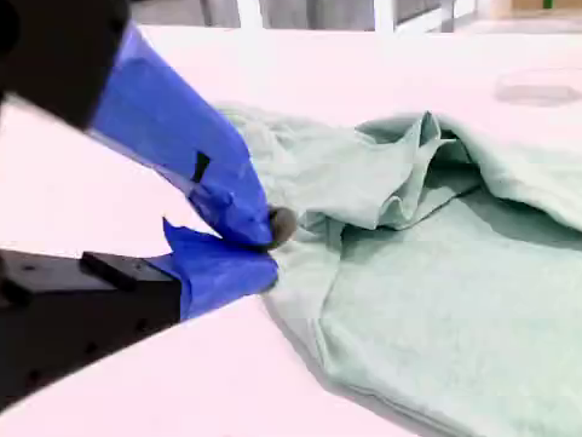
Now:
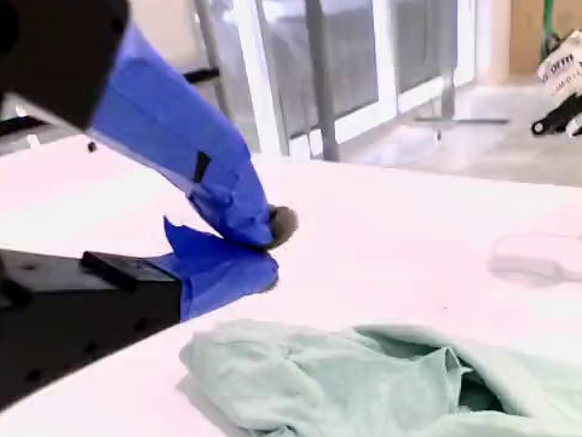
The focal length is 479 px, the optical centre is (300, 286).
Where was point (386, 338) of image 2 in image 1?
[384, 133]
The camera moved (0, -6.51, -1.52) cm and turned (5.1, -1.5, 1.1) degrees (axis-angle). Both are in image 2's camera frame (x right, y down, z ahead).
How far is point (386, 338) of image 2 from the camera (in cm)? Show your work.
Same point in image 1: (384, 133)
Lens distortion: small
With the camera's turn undone = (384, 133) rotated by (-5.1, 1.5, -1.1) degrees = (392, 177)
Disparity in y = 177 − 338 = -161 px
Pixels from centre = 177 − 286 = -109 px
Depth = (focal length × move down − pixels from centre × move ahead) / disparity = (479 × (-6.51) − (-109) × (-1.52)) / (-161) = (-3118.29 − 165.68) / (-161) = -3283.97 / (-161) = 20.4 cm
